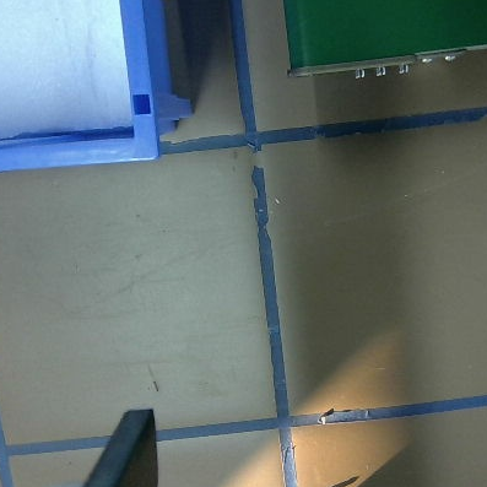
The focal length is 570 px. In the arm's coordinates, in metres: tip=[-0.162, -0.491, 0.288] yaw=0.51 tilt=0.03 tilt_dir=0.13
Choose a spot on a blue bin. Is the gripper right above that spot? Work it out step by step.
Blue bin: pixel (16, 150)
Spot straight below the gripper: (290, 243)
Error right in the picture ~ -0.146 m
Error up in the picture ~ 0.078 m
Picture right, in the arm's axes = (cos(yaw), sin(yaw)) = (cos(0.51), sin(0.51)) = (0.873, 0.488)
Picture up, in the arm's axes = (-sin(yaw), cos(yaw)) = (-0.488, 0.873)
Move = error right * picture right + error up * picture up = -0.146 * (0.873, 0.488) + 0.078 * (-0.488, 0.873) = (-0.166, -0.003) m
Goal = tip + move = (-0.162, -0.491) + (-0.166, -0.003) = (-0.328, -0.494) m
Distance to move = sqrt((-0.166)**2 + (-0.003)**2) = 0.166 m
Lined up (within 0.02 m)? 0.166 >= 0.02, so no
